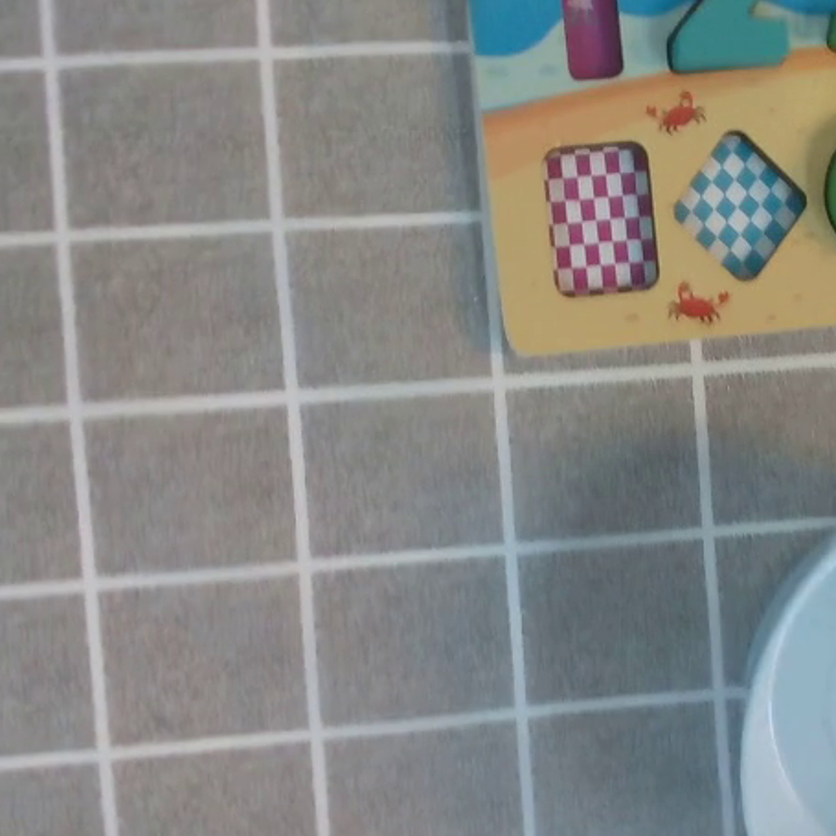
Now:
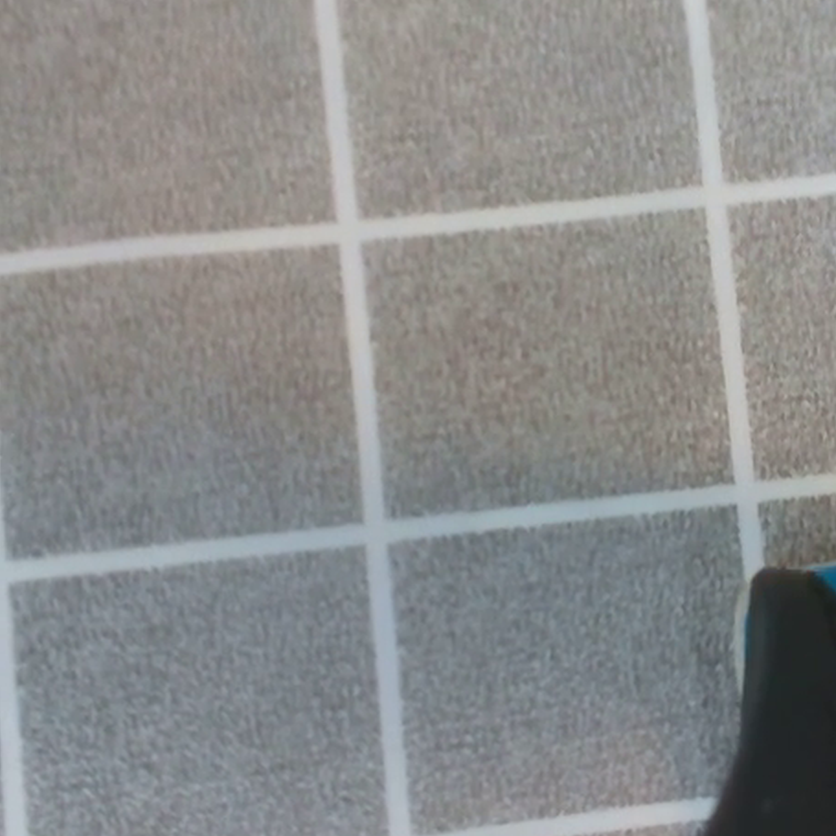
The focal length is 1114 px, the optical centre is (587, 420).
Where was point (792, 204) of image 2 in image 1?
out of view
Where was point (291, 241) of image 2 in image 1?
out of view
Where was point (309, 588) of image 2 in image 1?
out of view
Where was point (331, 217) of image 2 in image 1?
out of view
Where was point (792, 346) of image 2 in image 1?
out of view
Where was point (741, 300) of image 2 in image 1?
out of view
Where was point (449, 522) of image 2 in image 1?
out of view
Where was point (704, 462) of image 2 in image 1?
out of view
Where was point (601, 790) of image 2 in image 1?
out of view
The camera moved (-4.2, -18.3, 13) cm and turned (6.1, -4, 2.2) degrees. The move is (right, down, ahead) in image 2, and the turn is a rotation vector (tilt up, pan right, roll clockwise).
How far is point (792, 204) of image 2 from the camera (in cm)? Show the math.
Same point in image 1: out of view, so can't triangulate
Estimated depth ≈ 15.3 cm
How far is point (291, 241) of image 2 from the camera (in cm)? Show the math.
Same point in image 1: out of view, so can't triangulate
Estimated depth ≈ 15.3 cm
